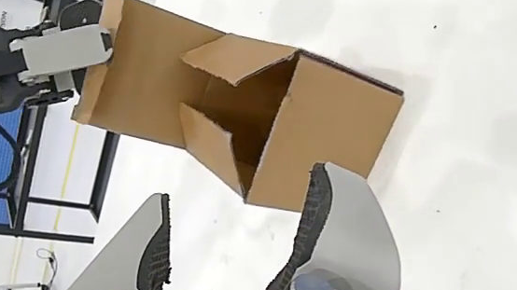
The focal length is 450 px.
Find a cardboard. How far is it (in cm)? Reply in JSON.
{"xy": [258, 112], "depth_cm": 30.1}
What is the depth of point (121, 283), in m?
0.098
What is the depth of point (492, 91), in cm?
21.3
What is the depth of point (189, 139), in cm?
29.2
